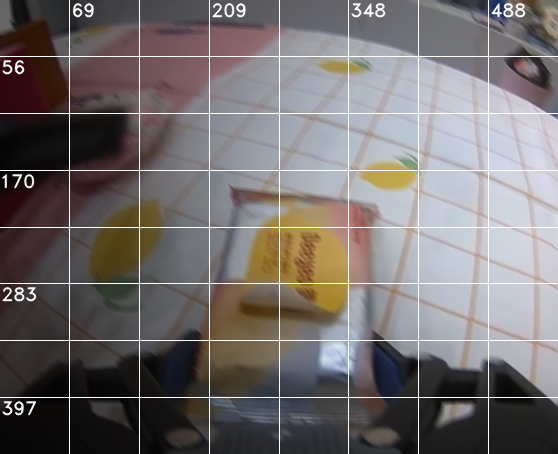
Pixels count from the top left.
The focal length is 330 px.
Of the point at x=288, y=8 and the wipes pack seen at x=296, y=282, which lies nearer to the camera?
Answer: The wipes pack seen at x=296, y=282.
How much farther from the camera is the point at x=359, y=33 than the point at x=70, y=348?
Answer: 1.207 meters.
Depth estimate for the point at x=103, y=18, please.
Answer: 1.789 meters.
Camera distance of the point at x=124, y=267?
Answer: 0.179 meters.
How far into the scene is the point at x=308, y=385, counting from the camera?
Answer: 0.099 meters.
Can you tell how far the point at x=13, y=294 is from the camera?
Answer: 0.165 meters.
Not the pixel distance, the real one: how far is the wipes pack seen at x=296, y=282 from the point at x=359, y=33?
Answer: 1.586 meters.
